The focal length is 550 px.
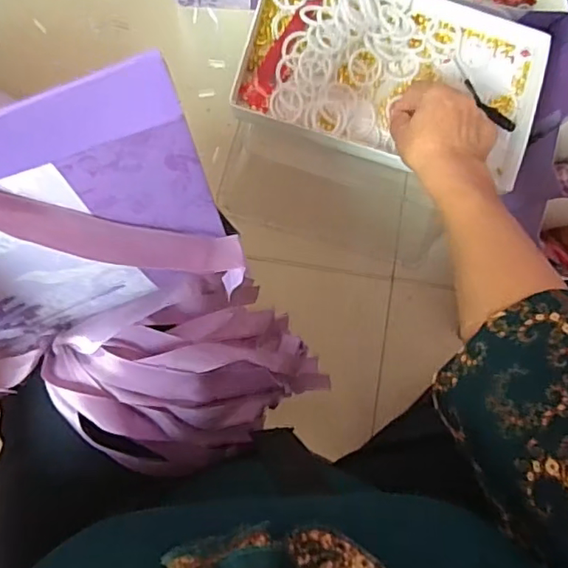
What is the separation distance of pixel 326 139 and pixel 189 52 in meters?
0.302

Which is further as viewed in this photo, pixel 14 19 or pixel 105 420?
pixel 14 19

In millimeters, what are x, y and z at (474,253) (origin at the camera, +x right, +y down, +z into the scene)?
(125, -20, 364)

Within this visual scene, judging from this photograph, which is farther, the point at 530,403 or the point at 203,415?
the point at 203,415

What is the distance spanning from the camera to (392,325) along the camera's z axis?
701 mm

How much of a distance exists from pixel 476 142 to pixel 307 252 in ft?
1.034

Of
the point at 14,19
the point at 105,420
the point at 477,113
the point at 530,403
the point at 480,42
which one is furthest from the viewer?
the point at 14,19

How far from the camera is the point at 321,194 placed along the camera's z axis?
0.716 metres

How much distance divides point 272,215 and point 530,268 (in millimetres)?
415

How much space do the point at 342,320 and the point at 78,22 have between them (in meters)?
0.499

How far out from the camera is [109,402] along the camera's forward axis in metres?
0.307

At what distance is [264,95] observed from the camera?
523mm

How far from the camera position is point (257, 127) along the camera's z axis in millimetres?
530

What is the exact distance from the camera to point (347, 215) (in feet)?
2.354

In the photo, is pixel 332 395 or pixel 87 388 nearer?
pixel 87 388

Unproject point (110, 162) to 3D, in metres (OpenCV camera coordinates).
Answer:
(-0.057, -0.040, 0.182)

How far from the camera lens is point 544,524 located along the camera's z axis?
252 mm

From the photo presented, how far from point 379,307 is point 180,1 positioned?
45.3 centimetres

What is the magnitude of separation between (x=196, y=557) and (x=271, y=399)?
21.0 centimetres

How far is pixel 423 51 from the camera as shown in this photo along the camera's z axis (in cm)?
52.0

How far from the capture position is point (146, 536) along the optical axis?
24.2 centimetres

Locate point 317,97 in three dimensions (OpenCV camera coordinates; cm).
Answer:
(3.1, -17.4, 51.7)

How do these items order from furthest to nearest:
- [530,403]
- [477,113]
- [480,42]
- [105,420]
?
[480,42]
[477,113]
[105,420]
[530,403]
